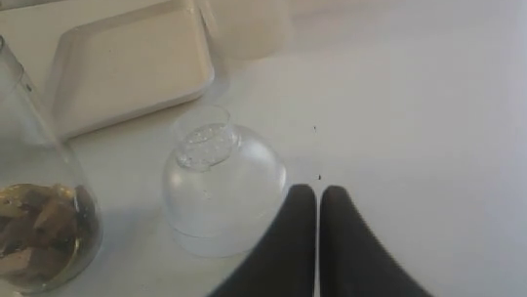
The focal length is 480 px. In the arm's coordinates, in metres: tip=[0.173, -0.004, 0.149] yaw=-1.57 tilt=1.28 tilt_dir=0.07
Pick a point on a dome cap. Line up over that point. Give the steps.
Dome cap: pixel (220, 182)
Where the gripper would land: below the picture
Gap right in the picture ≈ -0.081 m
Gap up in the picture ≈ 0.135 m
Picture right, in the arm's axes = (cos(yaw), sin(yaw)) = (cos(-1.57), sin(-1.57)) = (0.001, -1.000)
Picture up, in the arm's axes = (-sin(yaw), cos(yaw)) = (1.000, 0.001)
Move = gap right × picture right + gap up × picture up = -0.081 × (0.001, -1.000) + 0.135 × (1.000, 0.001) = (0.135, 0.081) m
Goal = tip + move = (0.173, -0.004) + (0.135, 0.081) = (0.308, 0.077) m
Distance to move = √(0.135² + 0.081²) = 0.157 m
Lined up before moving (within 0.02 m)? 0.157 ≥ 0.02, so no
